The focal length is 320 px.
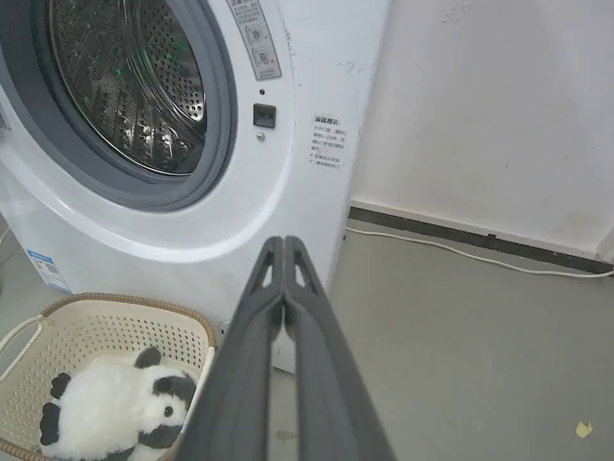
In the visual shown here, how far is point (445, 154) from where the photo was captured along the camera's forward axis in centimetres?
80.2

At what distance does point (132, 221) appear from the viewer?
468 mm

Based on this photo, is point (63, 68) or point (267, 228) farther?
point (63, 68)

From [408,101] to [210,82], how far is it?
1.853 ft

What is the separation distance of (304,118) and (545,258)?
0.88 meters

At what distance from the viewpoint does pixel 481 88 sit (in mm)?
711

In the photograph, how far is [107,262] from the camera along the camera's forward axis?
20.27 inches

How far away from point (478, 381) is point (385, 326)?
0.20 m

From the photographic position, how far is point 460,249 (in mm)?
914

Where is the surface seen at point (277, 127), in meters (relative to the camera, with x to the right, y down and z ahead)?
(-0.031, -0.107, 0.332)

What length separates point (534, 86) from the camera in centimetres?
68.7

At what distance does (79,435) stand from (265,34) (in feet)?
1.72

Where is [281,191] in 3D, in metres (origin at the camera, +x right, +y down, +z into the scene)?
(-0.028, -0.044, 0.351)

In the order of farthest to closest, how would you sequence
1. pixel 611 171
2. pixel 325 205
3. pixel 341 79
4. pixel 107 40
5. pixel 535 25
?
pixel 611 171, pixel 535 25, pixel 107 40, pixel 325 205, pixel 341 79

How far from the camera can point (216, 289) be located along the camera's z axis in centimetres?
47.7

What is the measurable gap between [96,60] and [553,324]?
1.05 metres

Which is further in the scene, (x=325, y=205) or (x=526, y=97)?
(x=526, y=97)

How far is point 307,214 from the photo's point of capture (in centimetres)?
35.9

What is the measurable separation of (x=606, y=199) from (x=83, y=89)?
1094mm

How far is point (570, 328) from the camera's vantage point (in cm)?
76.3

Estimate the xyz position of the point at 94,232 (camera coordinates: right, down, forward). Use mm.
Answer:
(-351, 1, 490)

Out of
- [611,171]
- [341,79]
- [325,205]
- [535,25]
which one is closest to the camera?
[341,79]

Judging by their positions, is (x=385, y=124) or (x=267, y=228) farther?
(x=385, y=124)
